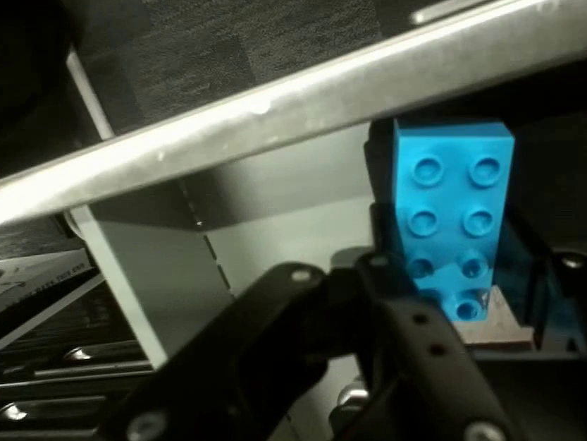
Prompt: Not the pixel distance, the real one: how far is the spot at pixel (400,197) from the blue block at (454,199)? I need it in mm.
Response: 16

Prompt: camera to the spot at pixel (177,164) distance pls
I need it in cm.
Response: 17.4

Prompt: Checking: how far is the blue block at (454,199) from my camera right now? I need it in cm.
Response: 14.6

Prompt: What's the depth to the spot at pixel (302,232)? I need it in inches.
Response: 10.0

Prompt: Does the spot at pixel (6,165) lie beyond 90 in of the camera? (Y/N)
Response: N

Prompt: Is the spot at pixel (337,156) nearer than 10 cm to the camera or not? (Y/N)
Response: N

